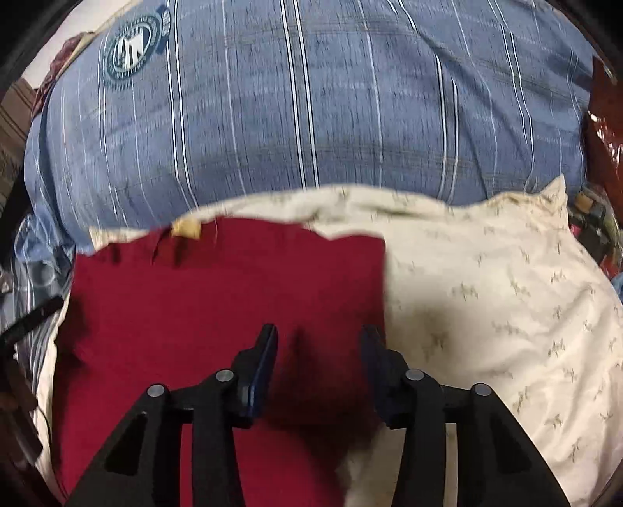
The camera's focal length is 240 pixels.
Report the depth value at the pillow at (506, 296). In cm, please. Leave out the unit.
15.1

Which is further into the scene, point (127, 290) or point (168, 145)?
point (168, 145)

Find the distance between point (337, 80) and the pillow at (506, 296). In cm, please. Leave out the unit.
25.6

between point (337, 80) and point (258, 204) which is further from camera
point (258, 204)

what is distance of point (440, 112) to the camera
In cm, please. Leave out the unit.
18.3

